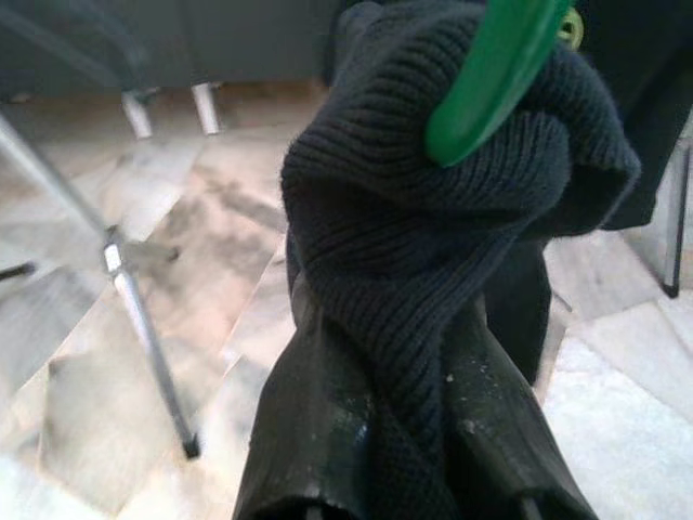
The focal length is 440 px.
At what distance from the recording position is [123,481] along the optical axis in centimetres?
72.9

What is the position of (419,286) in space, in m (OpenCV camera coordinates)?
(0.011, 0.003, 0.060)

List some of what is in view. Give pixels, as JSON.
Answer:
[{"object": "green hanger", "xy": [494, 77]}]

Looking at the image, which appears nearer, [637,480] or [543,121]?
[543,121]

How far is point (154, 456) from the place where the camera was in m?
0.753

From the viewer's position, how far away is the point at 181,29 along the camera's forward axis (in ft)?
3.041

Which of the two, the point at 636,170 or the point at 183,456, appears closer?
the point at 636,170

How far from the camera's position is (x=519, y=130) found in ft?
0.205

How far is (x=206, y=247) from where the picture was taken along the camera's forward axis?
39.88 inches

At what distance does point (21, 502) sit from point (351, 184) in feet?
3.038

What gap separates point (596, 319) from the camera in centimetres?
93.5

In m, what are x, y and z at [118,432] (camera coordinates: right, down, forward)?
(-0.404, 0.305, 0.774)

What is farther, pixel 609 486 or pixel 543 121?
pixel 609 486

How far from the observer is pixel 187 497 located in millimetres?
714

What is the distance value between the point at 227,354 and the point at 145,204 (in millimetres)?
486

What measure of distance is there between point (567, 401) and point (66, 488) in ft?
2.990

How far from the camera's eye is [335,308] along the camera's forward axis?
0.063 m

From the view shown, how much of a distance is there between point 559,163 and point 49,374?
1.003m
